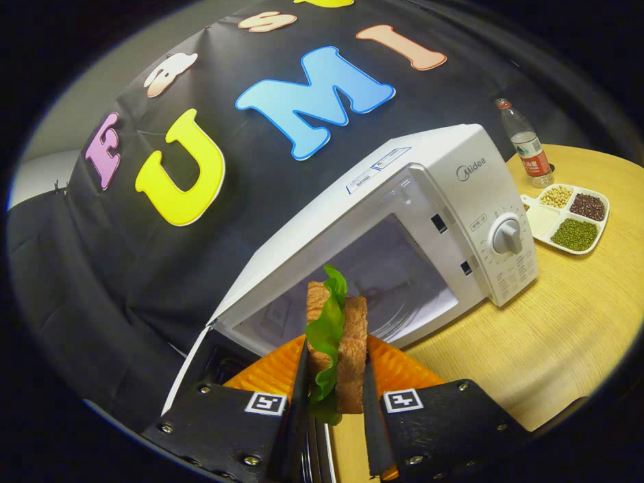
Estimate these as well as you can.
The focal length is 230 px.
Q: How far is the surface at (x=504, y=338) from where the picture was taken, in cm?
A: 17.0
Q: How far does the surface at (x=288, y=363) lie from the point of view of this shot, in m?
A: 0.100
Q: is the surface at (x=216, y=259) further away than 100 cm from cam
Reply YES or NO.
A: NO
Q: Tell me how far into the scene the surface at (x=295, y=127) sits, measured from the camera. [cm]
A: 45.3
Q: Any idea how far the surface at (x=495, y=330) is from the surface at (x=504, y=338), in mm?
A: 20
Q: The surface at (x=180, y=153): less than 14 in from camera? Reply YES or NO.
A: NO
